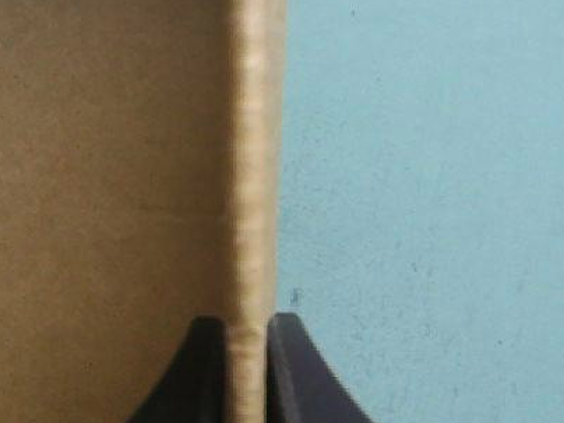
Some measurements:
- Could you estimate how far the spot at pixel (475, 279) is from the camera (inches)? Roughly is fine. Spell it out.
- Eighteen inches
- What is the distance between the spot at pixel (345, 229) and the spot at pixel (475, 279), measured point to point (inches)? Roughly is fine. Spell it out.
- Four inches
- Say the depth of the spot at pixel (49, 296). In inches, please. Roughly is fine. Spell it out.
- Seven inches
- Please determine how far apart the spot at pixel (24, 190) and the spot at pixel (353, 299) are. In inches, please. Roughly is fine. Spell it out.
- Twelve inches
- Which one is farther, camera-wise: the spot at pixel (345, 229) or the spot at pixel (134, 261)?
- The spot at pixel (345, 229)
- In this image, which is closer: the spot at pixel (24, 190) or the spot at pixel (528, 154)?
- The spot at pixel (24, 190)
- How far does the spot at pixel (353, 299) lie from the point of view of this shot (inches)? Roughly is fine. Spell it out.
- Seventeen inches
